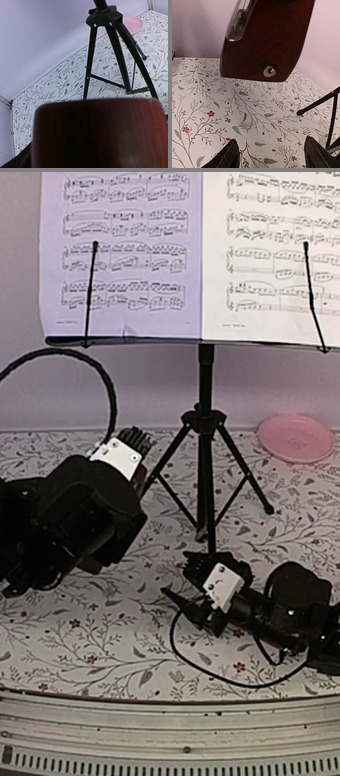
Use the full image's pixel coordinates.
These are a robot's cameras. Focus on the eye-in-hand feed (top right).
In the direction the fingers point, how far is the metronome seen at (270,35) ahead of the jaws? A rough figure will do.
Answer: Approximately 2 in.
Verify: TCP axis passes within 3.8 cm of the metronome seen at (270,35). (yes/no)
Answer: No
